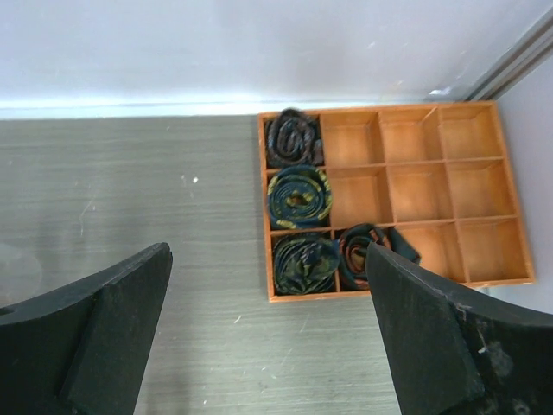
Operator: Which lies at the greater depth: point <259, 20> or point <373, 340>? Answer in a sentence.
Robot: In terms of distance to the camera, between point <259, 20> and point <373, 340> the larger belongs to point <373, 340>.
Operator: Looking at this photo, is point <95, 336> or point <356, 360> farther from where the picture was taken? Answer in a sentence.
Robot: In terms of distance to the camera, between point <95, 336> and point <356, 360> the larger belongs to point <356, 360>.
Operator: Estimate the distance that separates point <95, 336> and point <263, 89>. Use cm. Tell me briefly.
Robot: Point <95, 336> and point <263, 89> are 48.2 centimeters apart.
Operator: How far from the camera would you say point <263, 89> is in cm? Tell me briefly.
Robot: Measured from the camera, point <263, 89> is 51.6 centimeters away.
